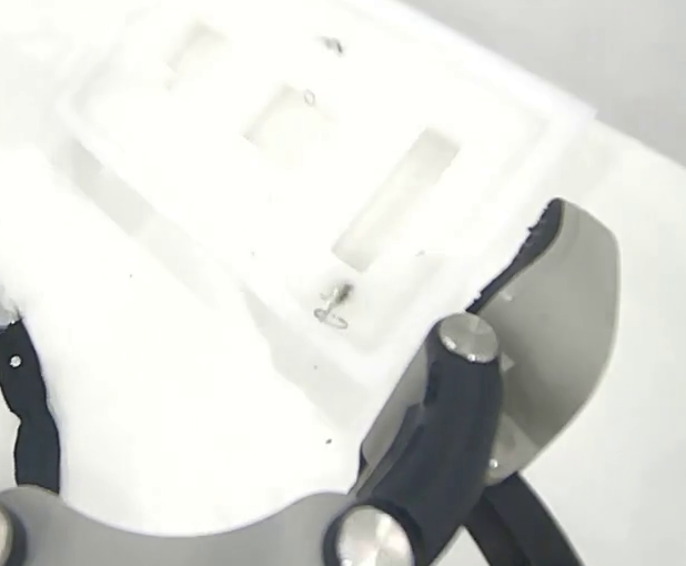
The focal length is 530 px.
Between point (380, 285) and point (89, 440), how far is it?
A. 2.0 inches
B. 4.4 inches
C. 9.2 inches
C
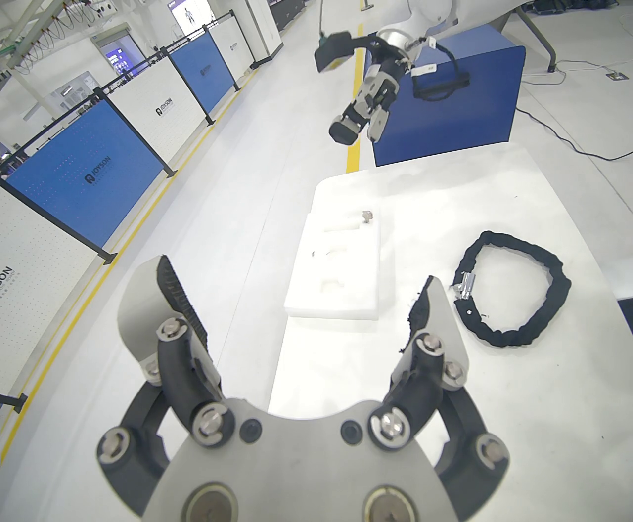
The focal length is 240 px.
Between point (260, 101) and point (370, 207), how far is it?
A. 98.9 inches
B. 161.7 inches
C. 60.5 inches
B
